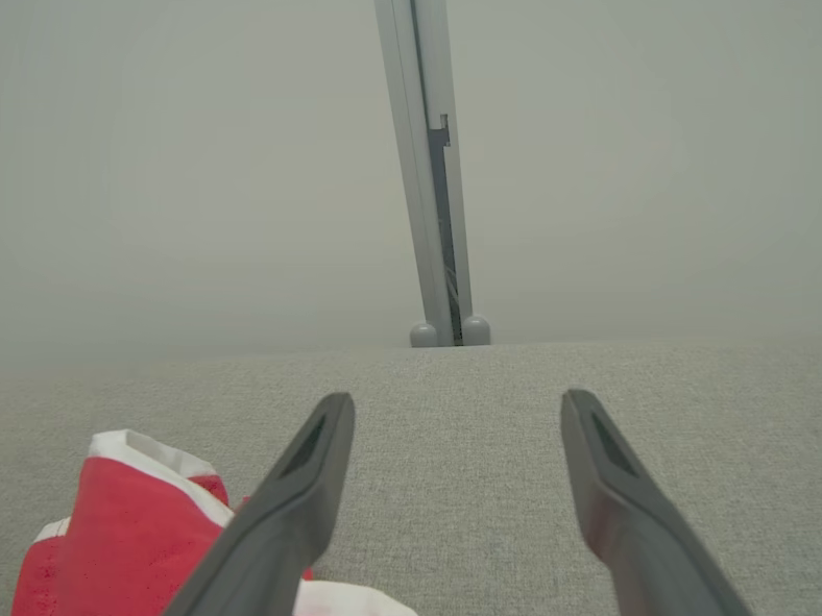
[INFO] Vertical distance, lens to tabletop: 19.2 cm
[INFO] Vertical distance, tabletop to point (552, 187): 5.9 cm
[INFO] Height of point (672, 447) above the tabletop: 0.0 cm
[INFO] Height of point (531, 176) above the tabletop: 7.3 cm
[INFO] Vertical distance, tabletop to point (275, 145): 12.7 cm
